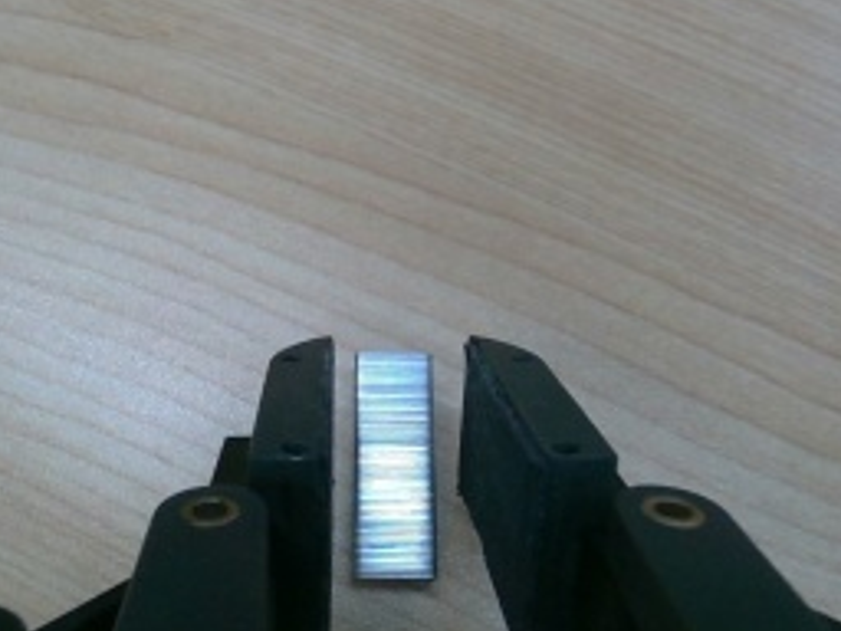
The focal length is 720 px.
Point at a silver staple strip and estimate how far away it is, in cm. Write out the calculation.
Position in the image: (392, 373)
Opposite edges: (395, 353), (395, 580)
Size in the image = 580 - 353 = 227 px
Actual size ≈ 3.1 cm
Distance from the camera = focal length · actual size / size in the image = 720 · 3.1 / 227 = 9.8 cm
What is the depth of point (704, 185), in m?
0.14
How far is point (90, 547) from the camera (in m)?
0.11
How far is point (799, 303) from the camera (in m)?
0.13
